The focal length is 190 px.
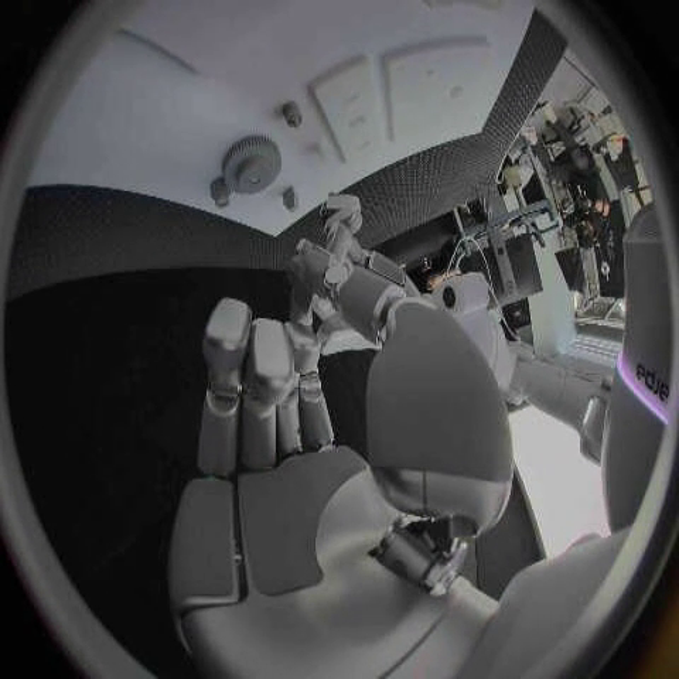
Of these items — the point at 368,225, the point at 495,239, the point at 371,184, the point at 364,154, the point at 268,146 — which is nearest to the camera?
the point at 268,146

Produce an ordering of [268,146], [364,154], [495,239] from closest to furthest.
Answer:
[268,146]
[364,154]
[495,239]

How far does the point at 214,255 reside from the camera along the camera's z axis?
0.291 metres

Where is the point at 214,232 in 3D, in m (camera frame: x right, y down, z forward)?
(-0.180, -0.128, 0.237)

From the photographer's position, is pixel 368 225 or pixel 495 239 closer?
pixel 368 225

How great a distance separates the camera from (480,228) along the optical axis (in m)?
0.879

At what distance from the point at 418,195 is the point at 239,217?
1.268 ft

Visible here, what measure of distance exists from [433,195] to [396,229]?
18.7 cm

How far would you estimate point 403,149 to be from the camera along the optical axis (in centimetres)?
21.4

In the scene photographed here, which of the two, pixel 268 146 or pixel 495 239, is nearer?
pixel 268 146

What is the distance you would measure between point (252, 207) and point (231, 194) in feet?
0.142

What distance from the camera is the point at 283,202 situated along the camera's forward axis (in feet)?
0.746

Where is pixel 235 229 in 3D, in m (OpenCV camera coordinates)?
(-0.156, -0.138, 0.260)

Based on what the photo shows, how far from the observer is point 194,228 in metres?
0.204

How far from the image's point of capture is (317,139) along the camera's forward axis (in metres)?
0.164

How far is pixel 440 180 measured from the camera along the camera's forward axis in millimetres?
325

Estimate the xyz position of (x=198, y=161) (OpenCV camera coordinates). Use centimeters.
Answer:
(-12.6, -13.2, 12.2)

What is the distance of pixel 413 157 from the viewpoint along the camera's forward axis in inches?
9.44

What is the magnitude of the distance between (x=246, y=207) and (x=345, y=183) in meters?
0.152

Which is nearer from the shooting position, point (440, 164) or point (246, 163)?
point (246, 163)

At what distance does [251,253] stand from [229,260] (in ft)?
0.148

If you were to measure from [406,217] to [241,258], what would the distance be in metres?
0.451

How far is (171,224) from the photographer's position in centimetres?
17.1
